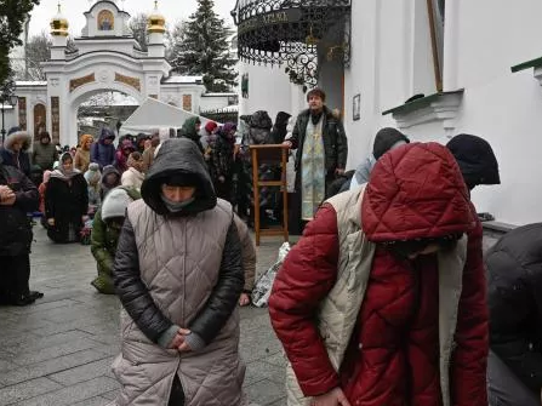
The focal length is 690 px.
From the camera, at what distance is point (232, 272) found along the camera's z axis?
3802 millimetres

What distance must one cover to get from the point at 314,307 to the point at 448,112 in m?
4.80

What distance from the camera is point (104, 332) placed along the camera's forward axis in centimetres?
565

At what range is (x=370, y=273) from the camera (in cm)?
222

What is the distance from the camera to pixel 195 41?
188 feet

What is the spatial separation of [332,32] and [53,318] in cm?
775

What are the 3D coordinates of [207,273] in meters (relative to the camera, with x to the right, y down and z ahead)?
(-0.34, 0.38, 3.73)

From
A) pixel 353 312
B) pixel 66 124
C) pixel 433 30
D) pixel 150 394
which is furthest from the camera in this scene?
pixel 66 124

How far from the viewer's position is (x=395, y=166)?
2.06m

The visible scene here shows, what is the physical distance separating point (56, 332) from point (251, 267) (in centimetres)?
172

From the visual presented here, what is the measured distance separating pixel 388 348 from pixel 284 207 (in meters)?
7.36

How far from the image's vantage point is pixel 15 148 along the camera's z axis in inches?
357

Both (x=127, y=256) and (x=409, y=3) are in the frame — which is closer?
(x=127, y=256)

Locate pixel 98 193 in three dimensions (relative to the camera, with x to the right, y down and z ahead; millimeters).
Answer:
(-3002, -169, 11868)

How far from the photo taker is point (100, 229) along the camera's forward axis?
641 centimetres

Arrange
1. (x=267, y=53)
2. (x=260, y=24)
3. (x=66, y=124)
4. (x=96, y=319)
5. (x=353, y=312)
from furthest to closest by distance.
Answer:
1. (x=66, y=124)
2. (x=267, y=53)
3. (x=260, y=24)
4. (x=96, y=319)
5. (x=353, y=312)

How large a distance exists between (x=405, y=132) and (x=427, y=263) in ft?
19.9

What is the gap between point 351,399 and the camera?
2.29 m

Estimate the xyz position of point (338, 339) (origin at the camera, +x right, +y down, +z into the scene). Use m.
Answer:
(0.22, 0.44, 2.25)

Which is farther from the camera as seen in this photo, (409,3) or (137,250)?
(409,3)

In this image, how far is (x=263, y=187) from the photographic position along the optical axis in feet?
35.1

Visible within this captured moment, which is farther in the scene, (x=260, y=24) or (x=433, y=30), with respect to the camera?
(x=260, y=24)

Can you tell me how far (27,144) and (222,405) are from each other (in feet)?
22.5
